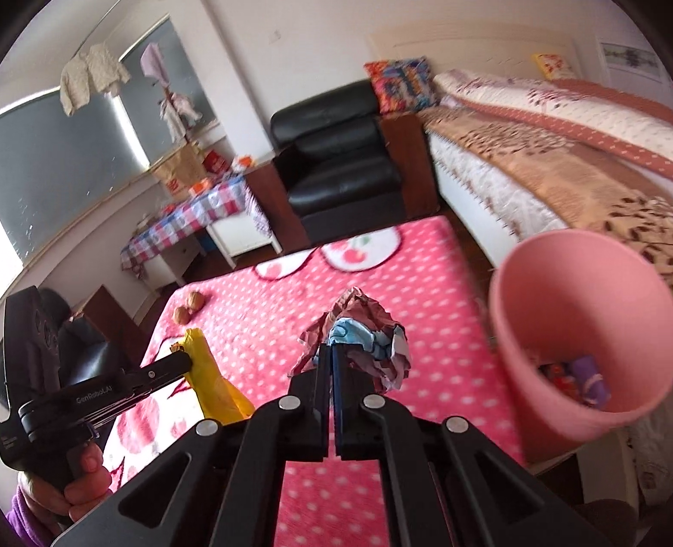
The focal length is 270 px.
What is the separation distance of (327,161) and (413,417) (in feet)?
5.231

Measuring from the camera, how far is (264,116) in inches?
65.22

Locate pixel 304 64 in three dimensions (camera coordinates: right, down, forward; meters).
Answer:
(-0.208, -1.451, 1.404)

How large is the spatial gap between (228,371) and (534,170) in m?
0.639

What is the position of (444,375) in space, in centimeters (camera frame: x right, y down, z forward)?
(9.0, 8.3, 19.6)

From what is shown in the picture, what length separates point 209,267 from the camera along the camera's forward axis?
186.4 centimetres

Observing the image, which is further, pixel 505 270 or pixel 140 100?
pixel 140 100

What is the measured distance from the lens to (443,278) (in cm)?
27.6

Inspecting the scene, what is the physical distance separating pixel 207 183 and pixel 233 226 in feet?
1.113

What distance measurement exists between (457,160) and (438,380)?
87.8 cm

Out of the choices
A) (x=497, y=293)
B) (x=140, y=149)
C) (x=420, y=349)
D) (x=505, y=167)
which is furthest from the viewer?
(x=140, y=149)

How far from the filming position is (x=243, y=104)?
1.522m

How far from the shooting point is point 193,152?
161.5 cm

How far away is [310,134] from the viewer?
5.105ft

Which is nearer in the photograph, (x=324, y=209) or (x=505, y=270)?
(x=505, y=270)

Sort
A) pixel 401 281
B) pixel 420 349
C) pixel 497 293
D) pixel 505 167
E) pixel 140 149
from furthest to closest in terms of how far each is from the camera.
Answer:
pixel 140 149, pixel 505 167, pixel 401 281, pixel 420 349, pixel 497 293

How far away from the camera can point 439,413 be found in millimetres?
172

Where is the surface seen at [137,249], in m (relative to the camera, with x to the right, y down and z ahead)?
(-1.450, -0.190, 1.540)

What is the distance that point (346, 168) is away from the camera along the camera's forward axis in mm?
1268

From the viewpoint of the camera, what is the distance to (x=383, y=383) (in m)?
0.126

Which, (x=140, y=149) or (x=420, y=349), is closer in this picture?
(x=420, y=349)

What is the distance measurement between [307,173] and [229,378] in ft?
4.389

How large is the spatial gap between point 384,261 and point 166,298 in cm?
200.7
